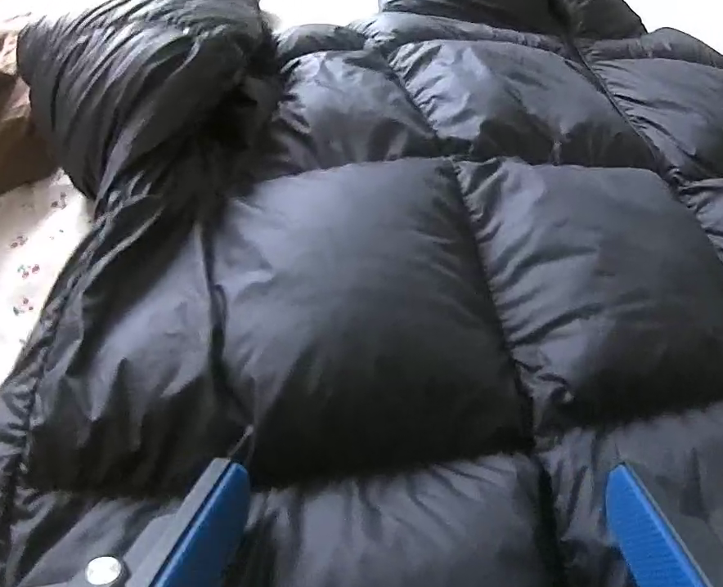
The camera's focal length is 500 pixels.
the spot at pixel column 344, row 29 distance to camera ... 332 mm
the spot at pixel column 347, row 450 distance to camera ... 136 mm
the spot at pixel column 321, row 273 distance to camera ... 162 mm
the spot at pixel column 657, row 162 distance to camera ... 250 mm
the spot at pixel column 186, row 93 distance to camera ... 215 mm
the spot at pixel column 683, row 244 distance to camera ... 181 mm
